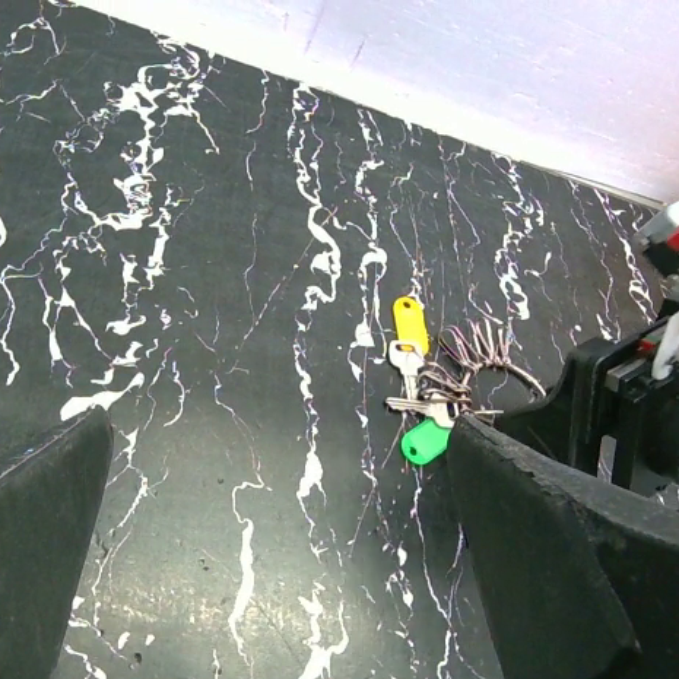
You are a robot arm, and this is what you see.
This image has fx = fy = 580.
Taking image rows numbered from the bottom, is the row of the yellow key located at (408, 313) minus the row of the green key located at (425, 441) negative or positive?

positive

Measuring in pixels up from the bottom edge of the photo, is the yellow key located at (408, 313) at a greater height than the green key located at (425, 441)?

yes

